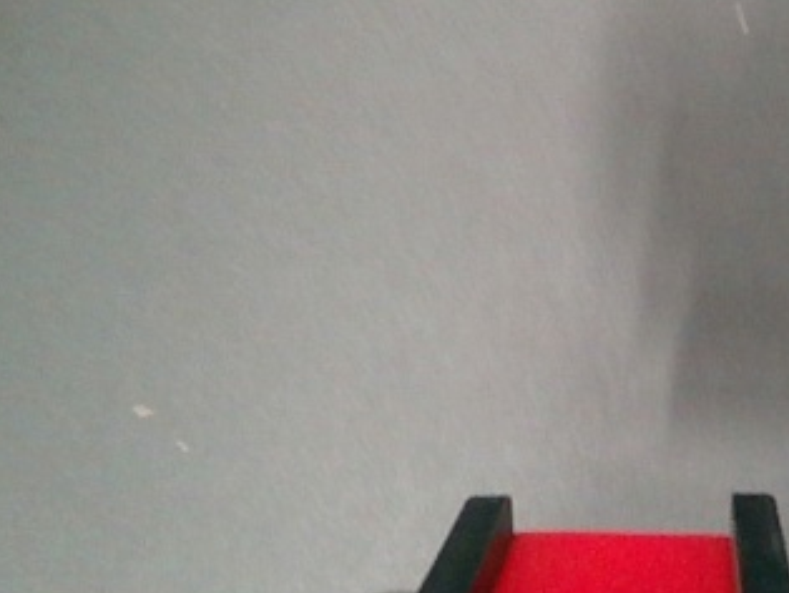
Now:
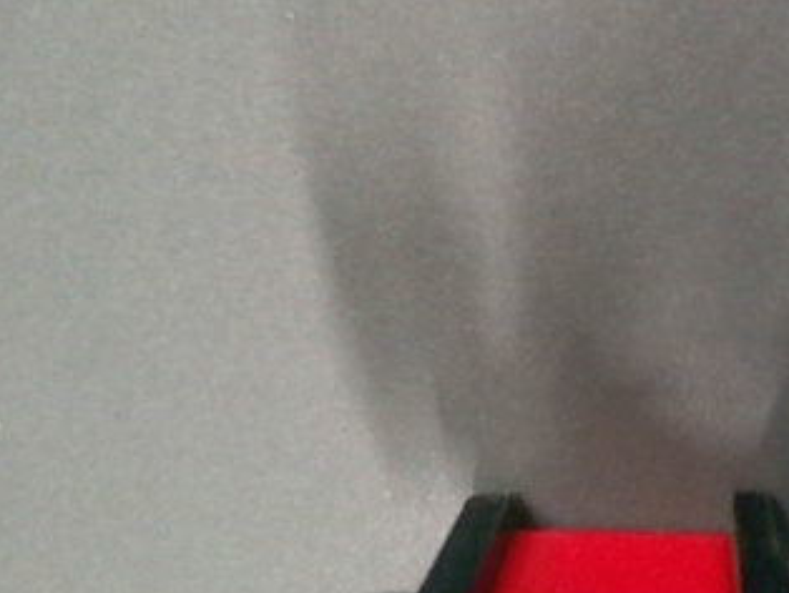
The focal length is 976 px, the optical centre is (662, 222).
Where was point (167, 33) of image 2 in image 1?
[500, 391]
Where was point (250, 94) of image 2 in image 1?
[540, 443]
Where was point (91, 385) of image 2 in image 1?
[365, 580]
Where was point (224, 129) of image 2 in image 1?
[516, 458]
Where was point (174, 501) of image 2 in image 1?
out of view
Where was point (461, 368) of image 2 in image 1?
out of view
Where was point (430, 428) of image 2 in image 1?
out of view
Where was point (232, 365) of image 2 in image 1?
out of view
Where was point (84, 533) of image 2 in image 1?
out of view
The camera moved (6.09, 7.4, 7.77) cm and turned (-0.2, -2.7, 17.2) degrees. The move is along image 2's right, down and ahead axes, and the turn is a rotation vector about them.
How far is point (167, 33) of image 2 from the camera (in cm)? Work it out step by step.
Match in image 1: (500, 391)
Lens distortion: small
Without the rotation = (500, 391) rotated by (0.2, 2.7, -17.2) degrees = (603, 420)
Shift in x = 603 - 167 = 436 px
Pixels from centre = 603 - 662 = -59 px
Depth = (focal length × move right - pixels from centre × move ahead) / shift = (976 × 6.09 - (-59) × 7.77) / 436 = (5943.84 - (-458.43)) / 436 = 6402.27 / 436 = 14.7 cm
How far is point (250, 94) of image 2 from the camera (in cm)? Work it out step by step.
Match in image 1: (540, 443)
Lens distortion: small
Without the rotation = (540, 443) rotated by (0.2, 2.7, -17.2) degrees = (656, 458)
Shift in x = 656 - 250 = 406 px
Pixels from centre = 656 - 662 = -6 px
Depth = (focal length × move right - pixels from centre × move ahead) / shift = (976 × 6.09 - (-6) × 7.77) / 406 = (5943.84 - (-46.62)) / 406 = 5990.46 / 406 = 14.8 cm
